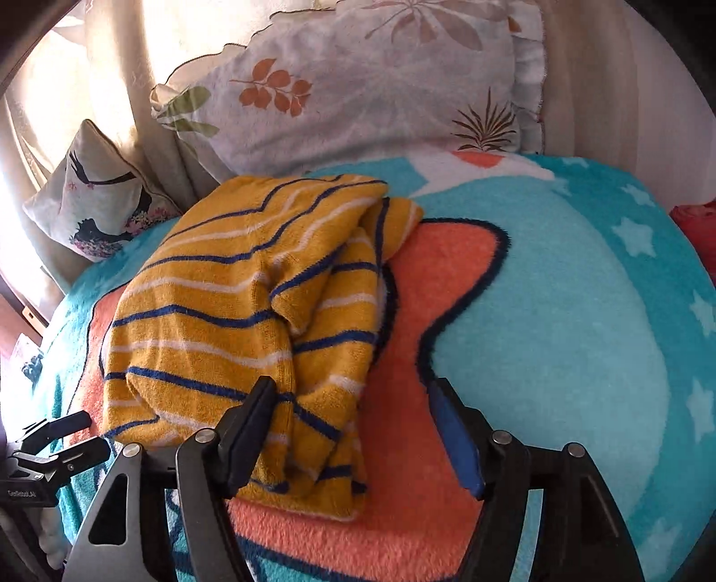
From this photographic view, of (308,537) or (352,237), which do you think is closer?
(308,537)

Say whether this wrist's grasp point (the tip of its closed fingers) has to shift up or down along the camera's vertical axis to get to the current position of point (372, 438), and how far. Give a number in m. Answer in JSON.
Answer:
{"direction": "down", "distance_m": 0.026}

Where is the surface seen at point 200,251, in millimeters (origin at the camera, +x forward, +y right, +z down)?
(159, -101, -37)

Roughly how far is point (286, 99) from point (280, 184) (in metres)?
0.133

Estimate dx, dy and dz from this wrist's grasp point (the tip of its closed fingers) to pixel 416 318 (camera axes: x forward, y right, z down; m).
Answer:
(0.028, 0.035, -0.030)

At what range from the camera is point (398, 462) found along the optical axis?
111 millimetres

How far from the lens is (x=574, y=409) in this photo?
0.097 meters

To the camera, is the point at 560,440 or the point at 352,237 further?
the point at 352,237

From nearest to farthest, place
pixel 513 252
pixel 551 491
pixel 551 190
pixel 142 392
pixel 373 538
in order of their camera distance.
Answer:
pixel 551 491
pixel 373 538
pixel 142 392
pixel 513 252
pixel 551 190

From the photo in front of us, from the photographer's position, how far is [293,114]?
0.796ft

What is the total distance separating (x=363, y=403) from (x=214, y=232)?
14.9 cm

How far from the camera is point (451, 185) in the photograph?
23.0 cm

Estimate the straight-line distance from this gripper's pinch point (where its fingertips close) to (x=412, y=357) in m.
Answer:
0.035

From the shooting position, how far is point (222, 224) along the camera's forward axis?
17.4 centimetres

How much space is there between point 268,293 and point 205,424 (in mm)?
71

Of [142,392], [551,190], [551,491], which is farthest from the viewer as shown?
[551,190]

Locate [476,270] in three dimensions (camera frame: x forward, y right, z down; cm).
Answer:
(16.4, 7.9, -2.4)

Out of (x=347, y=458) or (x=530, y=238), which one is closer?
(x=347, y=458)

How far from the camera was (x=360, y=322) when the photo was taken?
0.395ft

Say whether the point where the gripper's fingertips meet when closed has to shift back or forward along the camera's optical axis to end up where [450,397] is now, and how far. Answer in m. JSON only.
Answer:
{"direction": "back", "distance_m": 0.032}

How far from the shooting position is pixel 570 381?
0.105 meters

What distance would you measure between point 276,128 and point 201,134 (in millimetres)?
109

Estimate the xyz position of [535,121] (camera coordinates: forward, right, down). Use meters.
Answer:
(0.221, 0.220, -0.227)

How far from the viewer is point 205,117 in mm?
237

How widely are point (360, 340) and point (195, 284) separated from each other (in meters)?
0.104

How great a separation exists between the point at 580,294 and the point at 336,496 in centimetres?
17.4

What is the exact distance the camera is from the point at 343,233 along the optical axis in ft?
0.487
